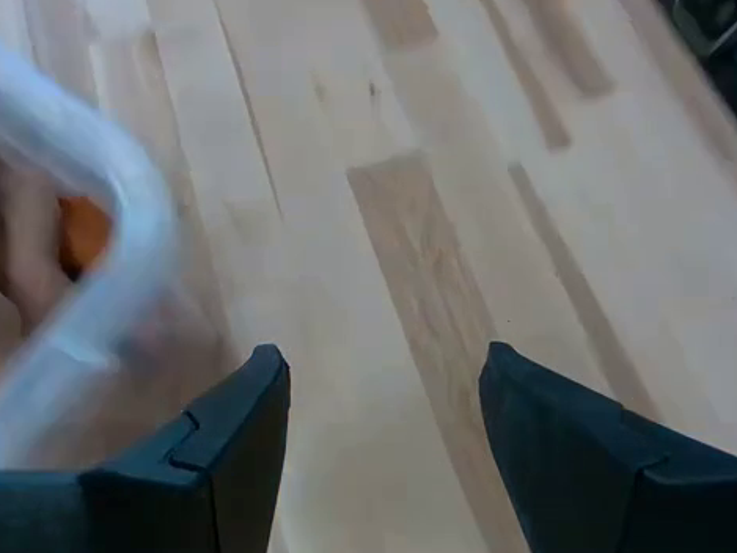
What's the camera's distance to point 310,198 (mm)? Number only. 295
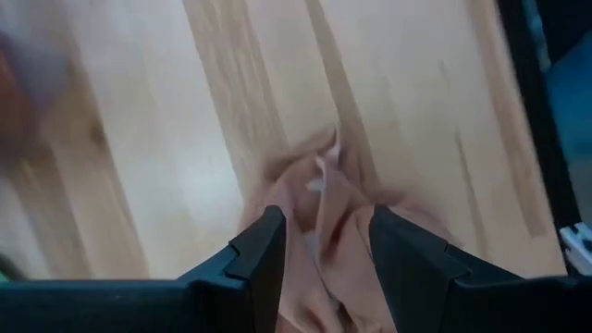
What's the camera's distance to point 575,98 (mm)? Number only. 240
